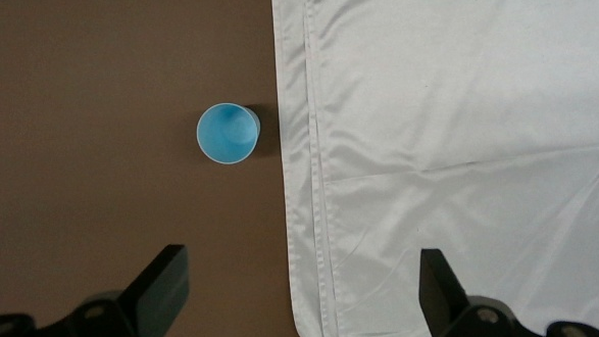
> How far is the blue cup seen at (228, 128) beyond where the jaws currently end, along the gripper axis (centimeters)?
Roughly 41.4 cm ahead of the tips.
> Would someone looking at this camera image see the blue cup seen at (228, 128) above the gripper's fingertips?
Yes.
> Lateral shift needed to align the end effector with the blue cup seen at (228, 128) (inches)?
Roughly 5.4 in left.
